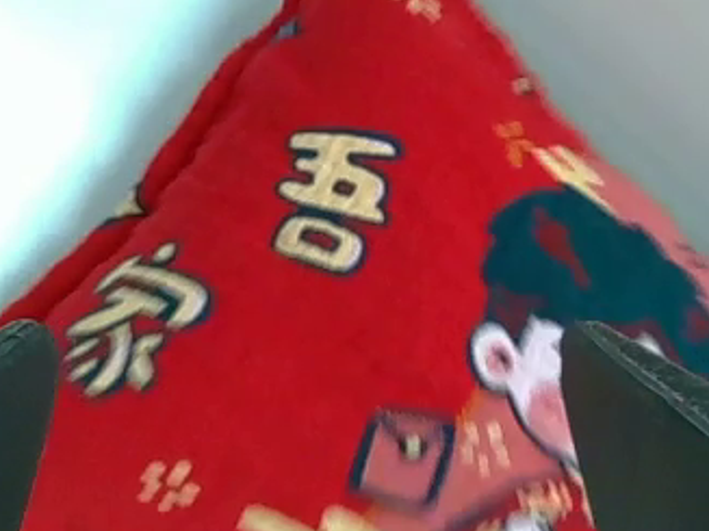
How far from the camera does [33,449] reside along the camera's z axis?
0.141 metres

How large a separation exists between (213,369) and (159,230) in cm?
8.3

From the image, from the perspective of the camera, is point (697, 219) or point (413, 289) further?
point (697, 219)

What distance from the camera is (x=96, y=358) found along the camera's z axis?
1.251 feet

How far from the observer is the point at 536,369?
0.415 meters

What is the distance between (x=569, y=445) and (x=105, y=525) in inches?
8.77

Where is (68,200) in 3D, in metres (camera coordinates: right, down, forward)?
(-0.170, -0.039, 0.499)

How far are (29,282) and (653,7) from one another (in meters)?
0.420

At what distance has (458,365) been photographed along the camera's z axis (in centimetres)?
40.3

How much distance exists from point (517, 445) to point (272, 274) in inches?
5.59

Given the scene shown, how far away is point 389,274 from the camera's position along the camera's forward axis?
0.406m

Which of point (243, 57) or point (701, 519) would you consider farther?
point (243, 57)

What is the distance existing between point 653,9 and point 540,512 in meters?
0.330

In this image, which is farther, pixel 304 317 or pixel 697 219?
pixel 697 219

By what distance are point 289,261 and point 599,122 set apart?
33.5 centimetres

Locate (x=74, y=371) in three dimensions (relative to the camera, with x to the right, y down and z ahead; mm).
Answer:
(-126, 48, 380)

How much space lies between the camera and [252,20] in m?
0.597

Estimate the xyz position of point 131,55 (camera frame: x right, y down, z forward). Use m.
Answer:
(-0.145, -0.136, 0.542)

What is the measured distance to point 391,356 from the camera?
0.396 m

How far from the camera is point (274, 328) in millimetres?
390

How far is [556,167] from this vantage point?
472 millimetres

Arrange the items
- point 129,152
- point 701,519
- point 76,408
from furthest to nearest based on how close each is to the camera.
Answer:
1. point 129,152
2. point 76,408
3. point 701,519

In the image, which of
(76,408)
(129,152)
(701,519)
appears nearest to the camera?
(701,519)
